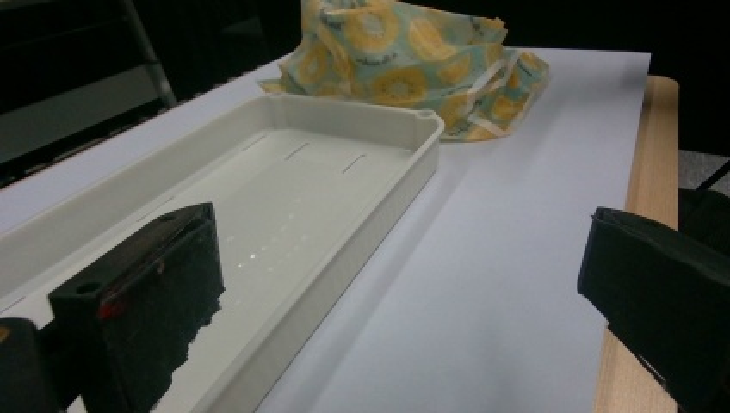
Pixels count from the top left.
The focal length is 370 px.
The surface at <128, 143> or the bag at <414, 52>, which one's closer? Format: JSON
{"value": "bag at <414, 52>"}

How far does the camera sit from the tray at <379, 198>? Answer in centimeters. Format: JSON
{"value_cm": 22.6}

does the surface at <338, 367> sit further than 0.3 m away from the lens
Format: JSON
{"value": false}

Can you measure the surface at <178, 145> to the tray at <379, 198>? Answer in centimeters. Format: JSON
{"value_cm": 20.1}

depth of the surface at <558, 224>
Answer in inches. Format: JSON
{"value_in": 9.7}

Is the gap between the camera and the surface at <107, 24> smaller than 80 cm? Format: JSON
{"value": false}

